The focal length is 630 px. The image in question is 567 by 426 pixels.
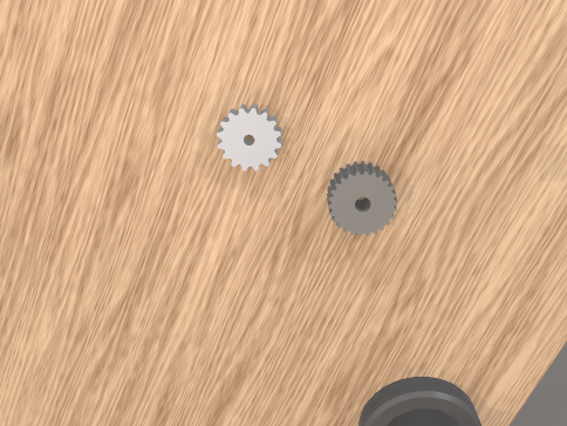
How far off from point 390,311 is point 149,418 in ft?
0.650

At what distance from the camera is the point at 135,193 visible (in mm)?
409

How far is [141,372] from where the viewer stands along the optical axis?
1.502ft

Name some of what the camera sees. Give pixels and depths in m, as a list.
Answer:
- gear (252, 127): 0.378 m

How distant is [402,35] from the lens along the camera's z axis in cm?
36.7

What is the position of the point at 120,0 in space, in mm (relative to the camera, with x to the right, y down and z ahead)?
(-94, -122, 367)

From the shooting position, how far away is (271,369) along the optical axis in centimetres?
45.3

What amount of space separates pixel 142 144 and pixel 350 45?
5.61 inches

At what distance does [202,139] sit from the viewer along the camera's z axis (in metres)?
0.394

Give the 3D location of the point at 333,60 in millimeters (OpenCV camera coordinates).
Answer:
(30, -91, 374)

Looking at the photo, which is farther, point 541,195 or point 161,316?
point 161,316

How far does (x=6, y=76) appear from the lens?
385mm

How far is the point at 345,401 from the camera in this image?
1.514 feet

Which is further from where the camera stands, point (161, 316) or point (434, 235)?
point (161, 316)

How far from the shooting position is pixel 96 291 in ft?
1.428

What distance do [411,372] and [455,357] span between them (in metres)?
0.033

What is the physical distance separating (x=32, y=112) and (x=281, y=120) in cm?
15.3
